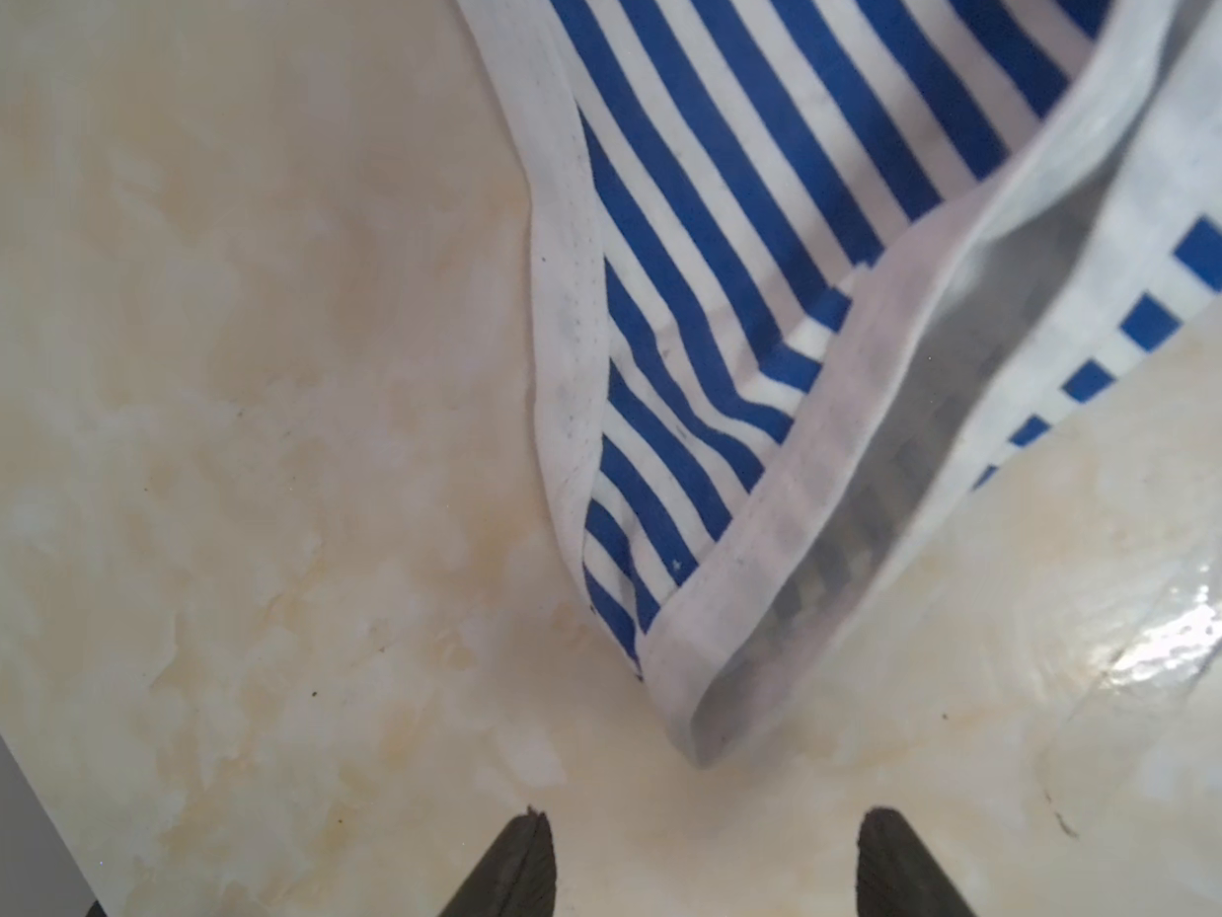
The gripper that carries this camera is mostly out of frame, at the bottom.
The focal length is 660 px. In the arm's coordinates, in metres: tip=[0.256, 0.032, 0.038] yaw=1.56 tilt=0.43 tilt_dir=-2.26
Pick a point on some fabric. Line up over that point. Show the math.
Fabric: pixel (914, 158)
Where the gripper would land: (747, 738)
Error right in the picture ≈ 0.024 m
Error up in the picture ≈ 0.092 m
Picture right, in the arm's axes = (cos(yaw), sin(yaw)) = (cos(1.56), sin(1.56)) = (0.011, 1.000)
Picture up, in the arm's axes = (-sin(yaw), cos(yaw)) = (-1.000, 0.011)
Move = error right × picture right + error up × picture up = 0.024 × (0.011, 1.000) + 0.092 × (-1.000, 0.011) = (-0.092, 0.025) m
Target = tip + move = (0.256, 0.032) + (-0.092, 0.025) = (0.164, 0.057) m
Distance to move = √((-0.092)² + 0.025²) = 0.095 m
Already lined up (within 0.02 m)? 0.095 ≥ 0.02, so no
